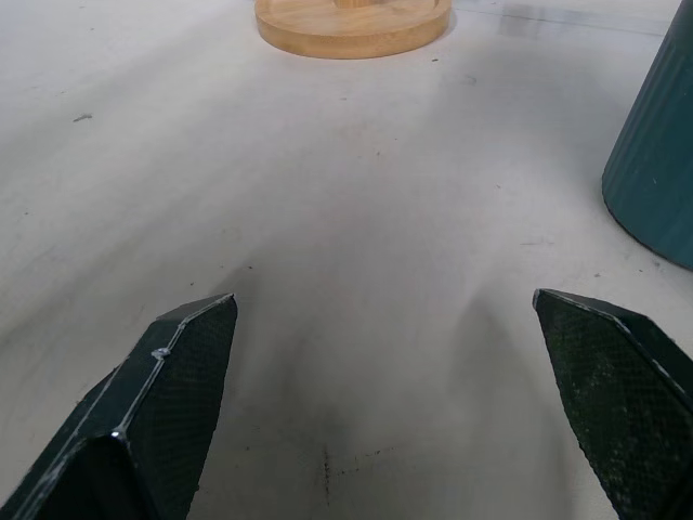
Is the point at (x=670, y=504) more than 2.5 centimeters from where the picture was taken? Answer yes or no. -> yes
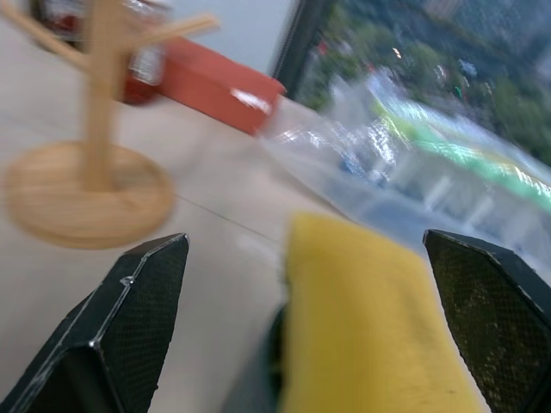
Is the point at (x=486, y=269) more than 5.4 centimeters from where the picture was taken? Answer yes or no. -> yes
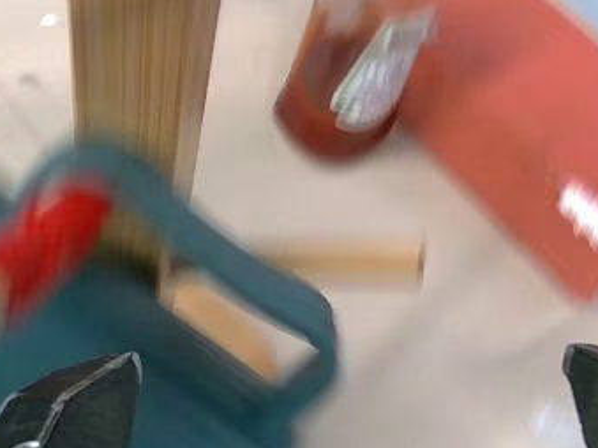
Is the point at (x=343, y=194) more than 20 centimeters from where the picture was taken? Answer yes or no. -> yes
